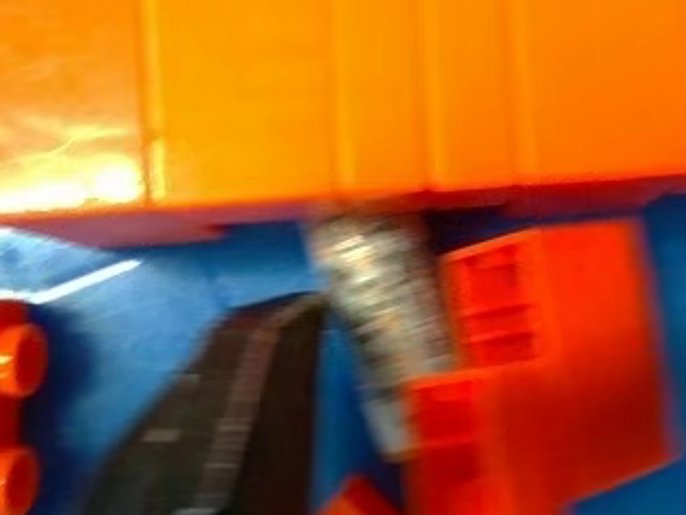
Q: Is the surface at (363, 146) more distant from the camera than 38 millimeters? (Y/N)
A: Y
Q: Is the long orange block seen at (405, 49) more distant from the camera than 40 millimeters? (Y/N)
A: Y
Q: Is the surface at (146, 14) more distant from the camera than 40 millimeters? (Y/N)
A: Y
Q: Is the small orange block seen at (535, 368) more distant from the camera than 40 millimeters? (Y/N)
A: Y
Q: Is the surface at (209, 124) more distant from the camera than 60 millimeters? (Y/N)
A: Y
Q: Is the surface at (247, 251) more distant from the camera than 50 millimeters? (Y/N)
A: Y
